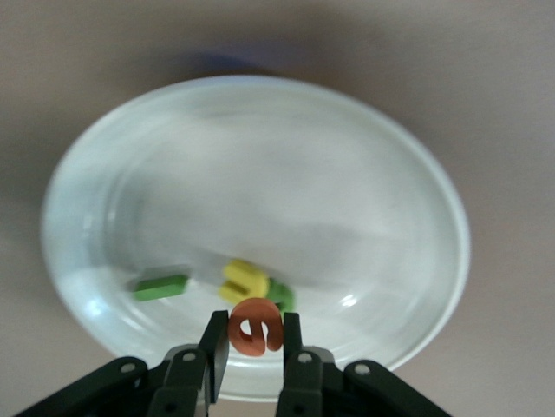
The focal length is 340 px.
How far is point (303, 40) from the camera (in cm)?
13.2
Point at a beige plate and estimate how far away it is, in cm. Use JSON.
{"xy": [391, 191], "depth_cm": 15.6}
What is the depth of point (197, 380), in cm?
10.6
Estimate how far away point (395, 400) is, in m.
0.095
